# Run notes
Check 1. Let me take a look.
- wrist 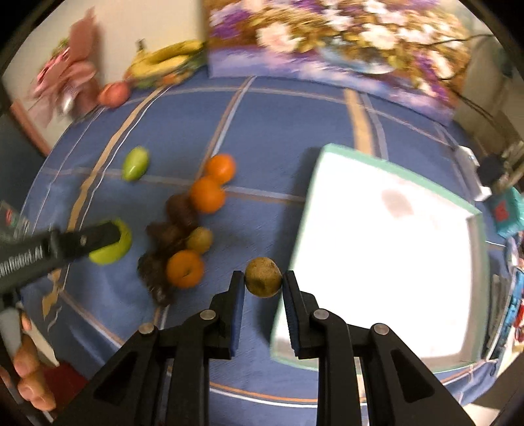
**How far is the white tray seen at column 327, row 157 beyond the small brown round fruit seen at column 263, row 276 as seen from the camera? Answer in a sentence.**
The distance from the camera to the white tray seen at column 327, row 157 minus the distance to the small brown round fruit seen at column 263, row 276 comes out to 11.4 cm.

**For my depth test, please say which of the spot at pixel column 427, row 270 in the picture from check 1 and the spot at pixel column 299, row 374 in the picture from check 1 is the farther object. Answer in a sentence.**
When the spot at pixel column 427, row 270 in the picture from check 1 and the spot at pixel column 299, row 374 in the picture from check 1 are compared by camera distance, the farther is the spot at pixel column 427, row 270 in the picture from check 1.

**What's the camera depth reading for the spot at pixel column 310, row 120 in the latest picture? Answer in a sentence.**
The camera's distance to the spot at pixel column 310, row 120 in the latest picture comes out to 26.7 cm.

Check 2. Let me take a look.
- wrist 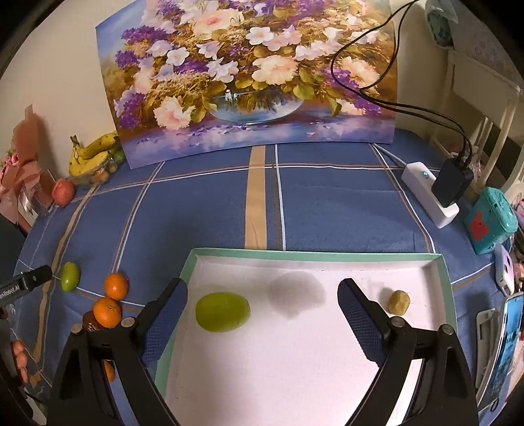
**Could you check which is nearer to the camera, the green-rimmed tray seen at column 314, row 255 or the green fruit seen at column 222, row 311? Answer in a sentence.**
In the comparison between the green-rimmed tray seen at column 314, row 255 and the green fruit seen at column 222, row 311, the closer to the camera is the green fruit.

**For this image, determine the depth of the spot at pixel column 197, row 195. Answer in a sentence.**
The picture puts the spot at pixel column 197, row 195 at a depth of 29.0 cm.

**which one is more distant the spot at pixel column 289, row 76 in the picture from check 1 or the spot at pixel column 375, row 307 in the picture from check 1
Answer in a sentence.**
Looking at the spot at pixel column 289, row 76 in the picture from check 1 and the spot at pixel column 375, row 307 in the picture from check 1, the one further back is the spot at pixel column 289, row 76 in the picture from check 1.

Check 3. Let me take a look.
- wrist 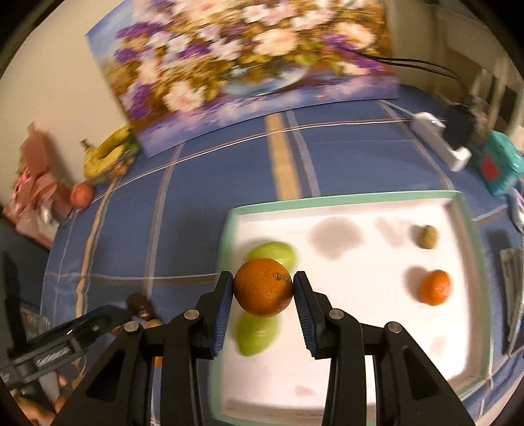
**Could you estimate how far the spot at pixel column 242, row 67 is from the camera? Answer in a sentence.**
The spot at pixel column 242, row 67 appears at a camera distance of 27.6 cm.

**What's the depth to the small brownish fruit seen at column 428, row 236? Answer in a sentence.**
The depth at the small brownish fruit seen at column 428, row 236 is 15.3 cm.

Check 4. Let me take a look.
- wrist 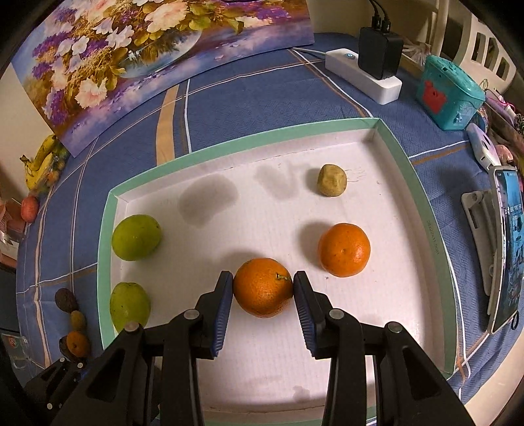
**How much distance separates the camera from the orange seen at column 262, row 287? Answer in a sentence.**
The camera's distance to the orange seen at column 262, row 287 comes out to 11.0 cm.

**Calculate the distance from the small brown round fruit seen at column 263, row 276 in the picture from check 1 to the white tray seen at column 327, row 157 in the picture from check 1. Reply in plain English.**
Straight-line distance, the small brown round fruit seen at column 263, row 276 in the picture from check 1 to the white tray seen at column 327, row 157 in the picture from check 1: 17.8 cm.

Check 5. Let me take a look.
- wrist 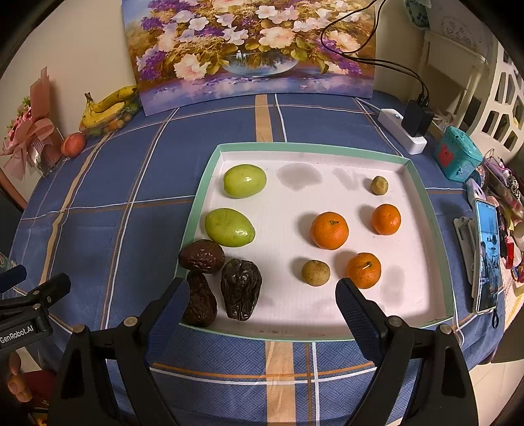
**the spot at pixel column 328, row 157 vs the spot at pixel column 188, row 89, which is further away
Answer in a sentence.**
Comparing how far the spot at pixel column 328, row 157 and the spot at pixel column 188, row 89 are from the camera, the farther is the spot at pixel column 188, row 89.

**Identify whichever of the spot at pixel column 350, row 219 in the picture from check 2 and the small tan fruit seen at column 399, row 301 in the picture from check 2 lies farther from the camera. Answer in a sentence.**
Between the spot at pixel column 350, row 219 in the picture from check 2 and the small tan fruit seen at column 399, row 301 in the picture from check 2, the greater distance from the camera belongs to the spot at pixel column 350, row 219 in the picture from check 2.

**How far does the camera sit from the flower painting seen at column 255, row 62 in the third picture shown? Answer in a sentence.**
The picture puts the flower painting seen at column 255, row 62 in the third picture shown at a depth of 26.9 cm.

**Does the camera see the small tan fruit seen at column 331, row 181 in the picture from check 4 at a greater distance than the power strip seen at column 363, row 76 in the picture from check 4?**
nope

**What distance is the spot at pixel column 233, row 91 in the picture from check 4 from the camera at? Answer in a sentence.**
The camera's distance to the spot at pixel column 233, row 91 in the picture from check 4 comes out to 22.5 cm.

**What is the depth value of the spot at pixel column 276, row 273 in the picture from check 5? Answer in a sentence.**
The distance from the camera to the spot at pixel column 276, row 273 in the picture from check 5 is 19.4 cm.

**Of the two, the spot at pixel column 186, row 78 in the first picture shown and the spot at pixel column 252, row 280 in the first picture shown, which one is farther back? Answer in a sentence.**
Comparing the spot at pixel column 252, row 280 in the first picture shown and the spot at pixel column 186, row 78 in the first picture shown, the more distant object is the spot at pixel column 186, row 78 in the first picture shown.

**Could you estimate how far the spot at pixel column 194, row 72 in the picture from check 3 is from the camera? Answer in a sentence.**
Seen from the camera, the spot at pixel column 194, row 72 in the picture from check 3 lies at a depth of 27.6 cm.

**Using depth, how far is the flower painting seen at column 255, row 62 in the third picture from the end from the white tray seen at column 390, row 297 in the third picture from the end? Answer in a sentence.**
The straight-line distance between the flower painting seen at column 255, row 62 in the third picture from the end and the white tray seen at column 390, row 297 in the third picture from the end is 39.7 cm.

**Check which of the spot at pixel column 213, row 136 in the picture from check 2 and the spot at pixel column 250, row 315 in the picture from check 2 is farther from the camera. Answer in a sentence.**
Of the spot at pixel column 213, row 136 in the picture from check 2 and the spot at pixel column 250, row 315 in the picture from check 2, the one farther from the camera is the spot at pixel column 213, row 136 in the picture from check 2.

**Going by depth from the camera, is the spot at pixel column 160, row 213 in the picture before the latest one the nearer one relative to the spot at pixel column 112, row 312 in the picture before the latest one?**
nope

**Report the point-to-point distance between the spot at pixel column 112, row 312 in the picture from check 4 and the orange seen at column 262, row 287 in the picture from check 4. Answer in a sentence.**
The orange seen at column 262, row 287 in the picture from check 4 lies at a distance from the spot at pixel column 112, row 312 in the picture from check 4 of about 12.9 cm.

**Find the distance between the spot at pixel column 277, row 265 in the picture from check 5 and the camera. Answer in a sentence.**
The range from the camera to the spot at pixel column 277, row 265 in the picture from check 5 is 19.8 cm.

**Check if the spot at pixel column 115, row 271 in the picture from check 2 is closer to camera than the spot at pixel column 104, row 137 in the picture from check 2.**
yep

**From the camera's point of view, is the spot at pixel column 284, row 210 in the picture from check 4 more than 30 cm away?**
nope

